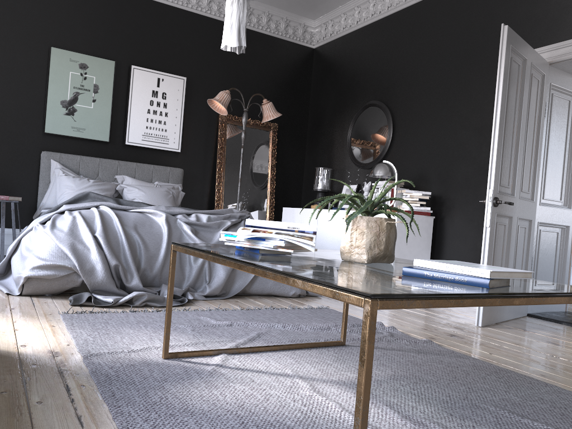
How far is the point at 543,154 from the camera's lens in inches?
184

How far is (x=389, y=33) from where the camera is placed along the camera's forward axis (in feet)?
21.5

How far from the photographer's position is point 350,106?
715 cm

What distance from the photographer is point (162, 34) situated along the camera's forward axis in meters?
6.80

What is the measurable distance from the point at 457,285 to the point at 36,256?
3199 mm

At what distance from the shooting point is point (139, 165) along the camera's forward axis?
659 cm

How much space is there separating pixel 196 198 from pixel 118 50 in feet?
7.27

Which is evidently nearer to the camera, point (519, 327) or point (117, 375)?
point (117, 375)

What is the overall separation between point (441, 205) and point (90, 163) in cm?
431

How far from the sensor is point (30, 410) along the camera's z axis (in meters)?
1.68

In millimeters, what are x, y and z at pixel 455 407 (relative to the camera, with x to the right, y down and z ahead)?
(697, 752, 2035)

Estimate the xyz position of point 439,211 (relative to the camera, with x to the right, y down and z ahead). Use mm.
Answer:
(1742, -141, 5605)

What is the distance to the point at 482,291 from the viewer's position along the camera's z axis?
1.38m

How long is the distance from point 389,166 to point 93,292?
3380mm

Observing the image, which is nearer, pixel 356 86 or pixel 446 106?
pixel 446 106

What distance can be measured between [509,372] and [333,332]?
3.48 feet

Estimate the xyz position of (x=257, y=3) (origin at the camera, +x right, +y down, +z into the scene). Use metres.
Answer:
(-0.42, -3.30, 7.39)

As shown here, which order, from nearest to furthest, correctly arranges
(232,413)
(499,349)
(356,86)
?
(232,413) < (499,349) < (356,86)

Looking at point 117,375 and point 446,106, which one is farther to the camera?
point 446,106

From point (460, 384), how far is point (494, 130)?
2.27 metres

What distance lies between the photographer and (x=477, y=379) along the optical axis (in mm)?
2464

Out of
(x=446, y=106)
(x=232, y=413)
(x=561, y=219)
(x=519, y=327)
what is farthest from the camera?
(x=446, y=106)

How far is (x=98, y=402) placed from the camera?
5.91 feet
